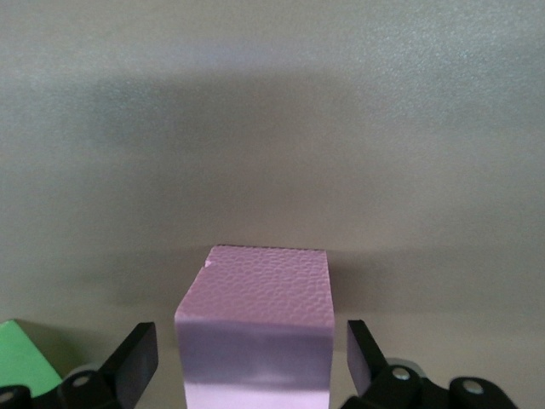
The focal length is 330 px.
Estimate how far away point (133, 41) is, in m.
0.15
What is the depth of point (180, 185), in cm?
16.7
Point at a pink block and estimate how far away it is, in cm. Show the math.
Pixel: (254, 319)
Edge pixels: (176, 327), (333, 327)
Span in the image = 333 - 176 = 157 px
Actual span ≈ 5.7 cm
Distance from the camera = focal length · actual span / span in the image = 330 · 5.7 / 157 = 12.0 cm
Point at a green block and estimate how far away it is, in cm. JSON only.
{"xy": [23, 365], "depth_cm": 20.1}
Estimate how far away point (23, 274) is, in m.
0.20
